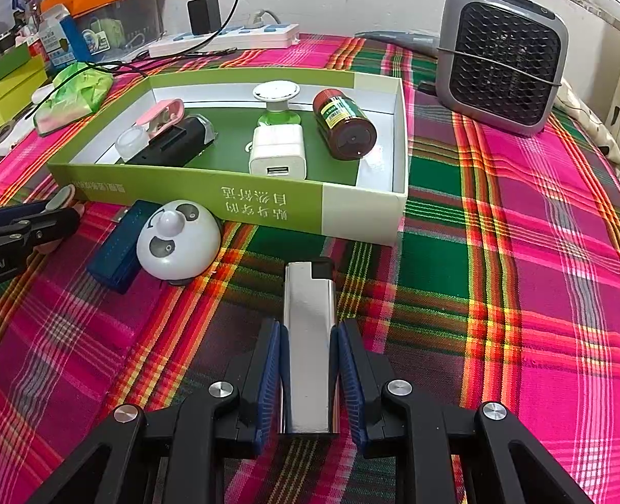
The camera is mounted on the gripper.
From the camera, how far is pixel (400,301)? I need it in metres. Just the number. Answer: 0.140
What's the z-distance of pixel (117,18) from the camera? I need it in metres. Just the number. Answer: 0.428
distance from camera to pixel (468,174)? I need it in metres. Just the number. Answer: 0.198
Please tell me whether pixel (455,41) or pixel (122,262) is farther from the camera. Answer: pixel (455,41)
